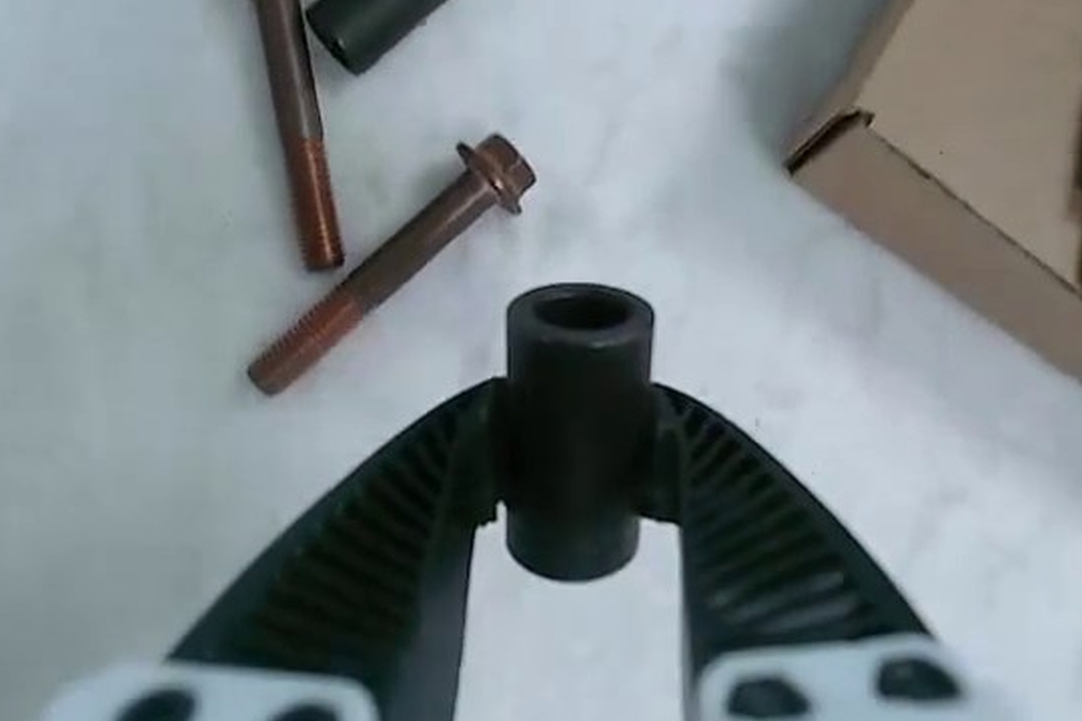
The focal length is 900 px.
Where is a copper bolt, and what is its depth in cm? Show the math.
Location: (499, 177)
Edge pixels: (308, 370), (516, 150)
Size in the image = sqrt((516 - 308)**2 + (370 - 150)**2) = 303 px
True size ~ 6.6 cm
Depth = focal length * true size / size in the image = 900 * 6.6 / 303 = 19.6 cm
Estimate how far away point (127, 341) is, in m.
0.195
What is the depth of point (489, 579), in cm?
19.8
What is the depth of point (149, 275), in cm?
19.8
